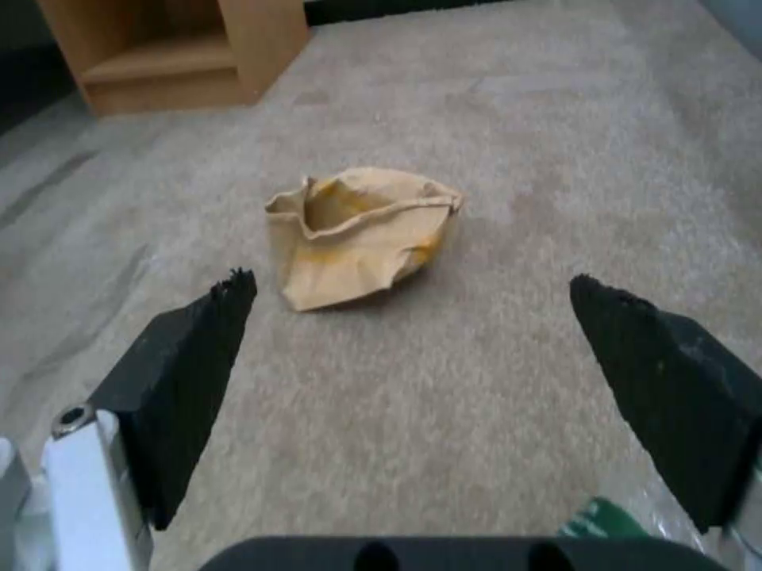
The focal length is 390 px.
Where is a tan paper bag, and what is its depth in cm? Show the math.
Position in the image: (355, 231)
Edges: (272, 252), (457, 210)
Size in pixels = √((457 - 272)² + (252 - 210)²) = 190 px
Actual size ≈ 17.6 cm
Depth = focal length × actual size / size in pixels = 390 × 17.6 / 190 = 36.1 cm
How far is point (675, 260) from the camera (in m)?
0.34
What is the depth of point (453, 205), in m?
0.34
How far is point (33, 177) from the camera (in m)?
0.68
